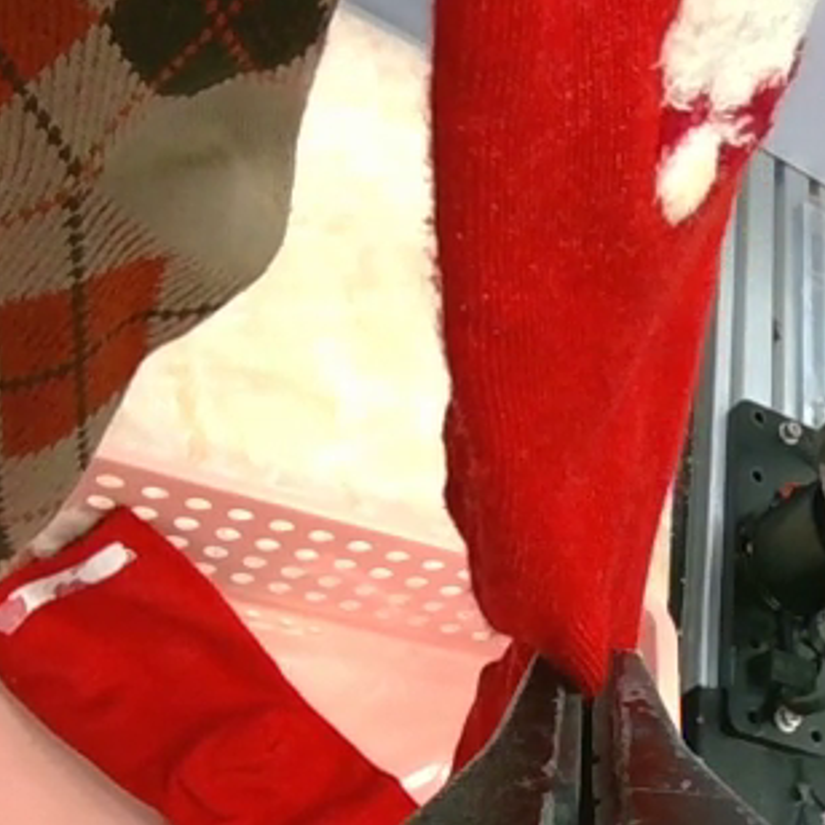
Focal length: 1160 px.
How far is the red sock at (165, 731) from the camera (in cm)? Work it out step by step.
Physical size ≈ 6.9 cm
Endpoints: (113, 780), (257, 645)
Size in pixels = sqrt((257 - 113)^2 + (780 - 645)^2) = 197 px
Depth = focal length * physical size / size in pixels = 1160 * 6.9 / 197 = 40.6 cm
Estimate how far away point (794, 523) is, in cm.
57.9
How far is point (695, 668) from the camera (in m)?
0.579
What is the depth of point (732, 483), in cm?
63.3
